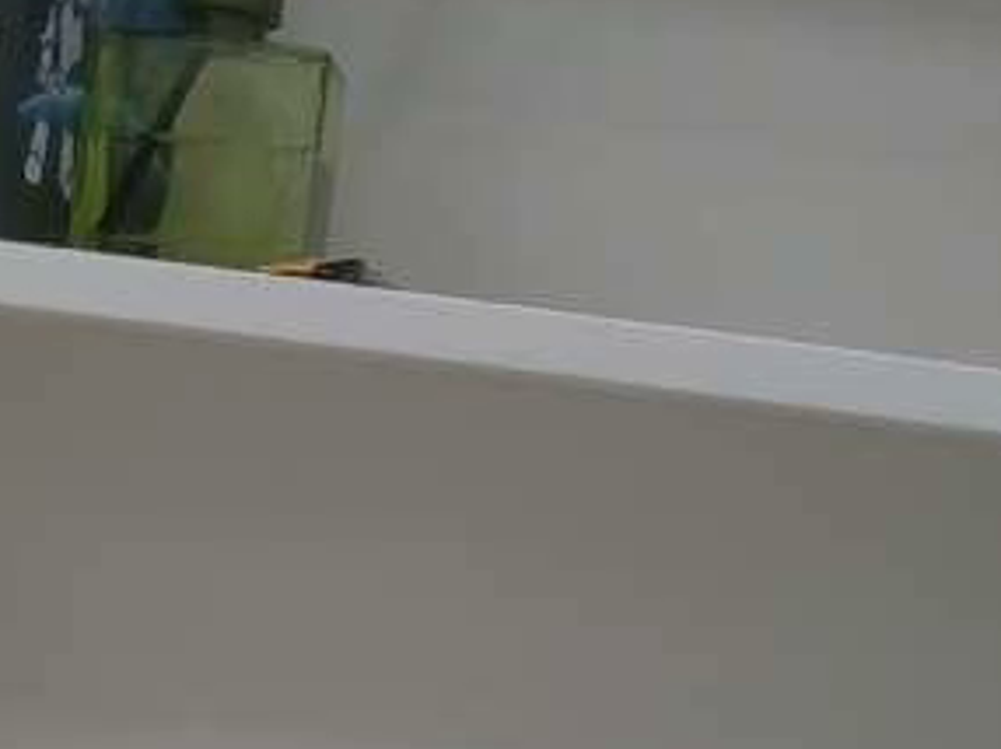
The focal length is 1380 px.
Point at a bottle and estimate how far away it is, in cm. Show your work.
Position in the image: (208, 127)
Endpoints: (87, 98), (338, 123)
Size in the image = sqrt((338 - 87)^2 + (123 - 98)^2) = 252 px
Actual size ≈ 9.3 cm
Distance from the camera = focal length * actual size / size in the image = 1380 * 9.3 / 252 = 50.9 cm
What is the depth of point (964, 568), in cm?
64.3
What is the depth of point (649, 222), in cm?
62.7
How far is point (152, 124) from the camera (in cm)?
50.7
